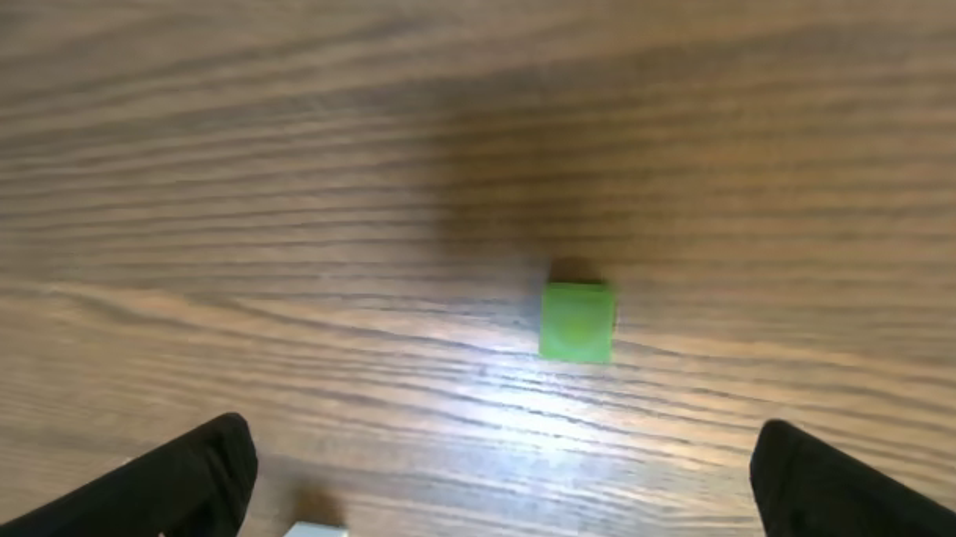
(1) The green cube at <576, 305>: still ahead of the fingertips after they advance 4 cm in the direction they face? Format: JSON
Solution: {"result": true}
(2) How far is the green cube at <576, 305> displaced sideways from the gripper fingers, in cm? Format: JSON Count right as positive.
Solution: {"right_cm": 2.2}
